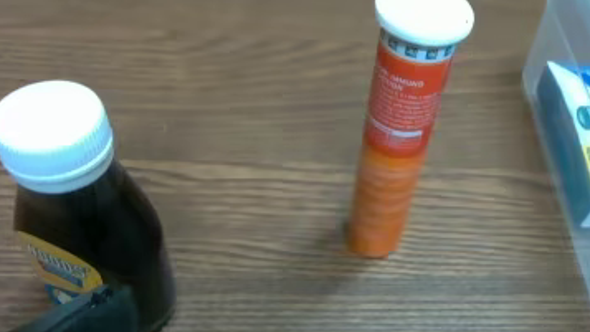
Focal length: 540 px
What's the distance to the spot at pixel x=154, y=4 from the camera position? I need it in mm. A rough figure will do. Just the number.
411
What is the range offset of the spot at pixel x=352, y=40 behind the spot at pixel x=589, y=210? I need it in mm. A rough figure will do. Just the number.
137
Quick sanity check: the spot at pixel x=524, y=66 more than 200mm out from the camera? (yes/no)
yes
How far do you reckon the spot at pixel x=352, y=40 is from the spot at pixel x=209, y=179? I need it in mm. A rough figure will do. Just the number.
159
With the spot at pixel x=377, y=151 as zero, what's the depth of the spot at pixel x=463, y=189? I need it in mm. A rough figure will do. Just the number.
84
